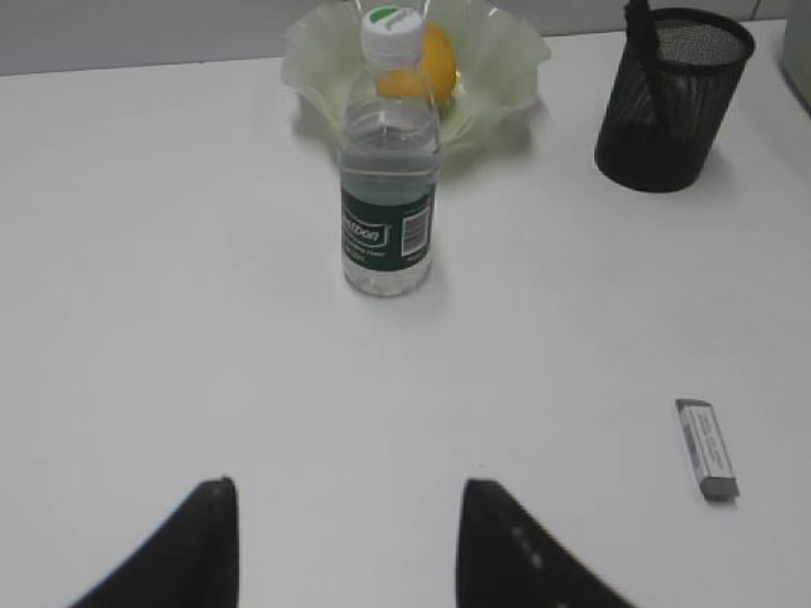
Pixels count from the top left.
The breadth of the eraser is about 0.02 m.
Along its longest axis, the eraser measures 0.06 m.
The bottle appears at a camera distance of 0.42 m.
